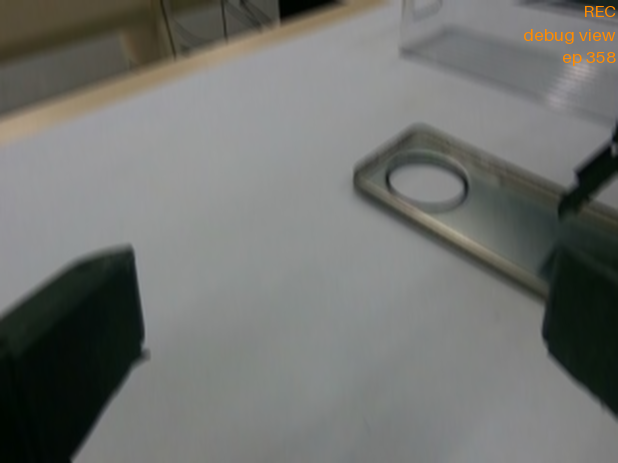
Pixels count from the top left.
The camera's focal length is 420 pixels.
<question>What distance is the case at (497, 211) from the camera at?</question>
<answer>Roughly 261 millimeters</answer>
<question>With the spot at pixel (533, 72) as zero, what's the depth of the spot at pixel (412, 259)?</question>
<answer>Roughly -137 millimeters</answer>
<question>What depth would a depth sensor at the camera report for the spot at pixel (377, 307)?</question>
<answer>Roughly 213 millimeters</answer>
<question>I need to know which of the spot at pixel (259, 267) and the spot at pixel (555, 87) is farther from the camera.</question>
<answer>The spot at pixel (555, 87)</answer>
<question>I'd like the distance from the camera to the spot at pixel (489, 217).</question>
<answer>Roughly 258 millimeters</answer>
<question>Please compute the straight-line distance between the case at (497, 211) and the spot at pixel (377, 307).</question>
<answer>Roughly 109 millimeters</answer>
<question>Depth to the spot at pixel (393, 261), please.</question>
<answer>Roughly 235 millimeters</answer>
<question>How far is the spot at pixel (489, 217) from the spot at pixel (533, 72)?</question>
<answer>Roughly 197 millimeters</answer>
